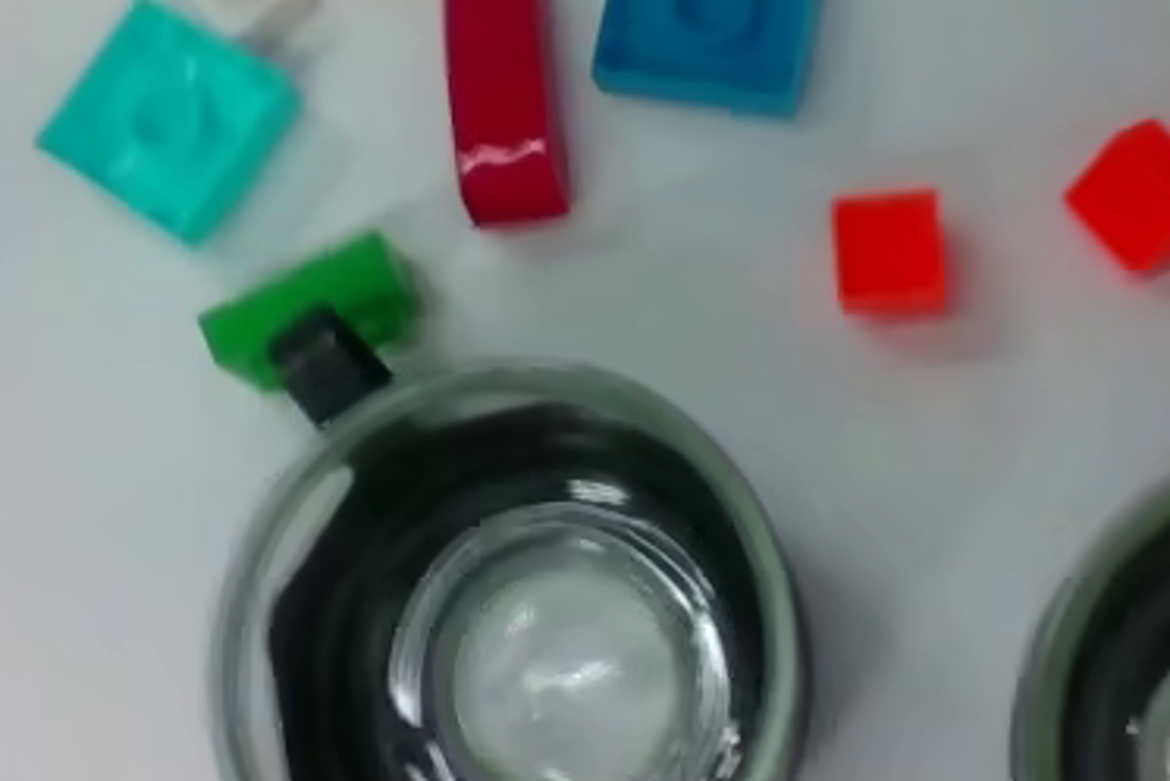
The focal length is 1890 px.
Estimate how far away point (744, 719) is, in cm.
25.2
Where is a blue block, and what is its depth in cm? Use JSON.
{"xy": [707, 23], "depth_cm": 29.5}
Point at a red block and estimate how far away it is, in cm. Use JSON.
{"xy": [512, 177], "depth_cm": 29.2}
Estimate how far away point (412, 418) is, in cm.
25.3
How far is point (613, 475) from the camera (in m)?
0.26
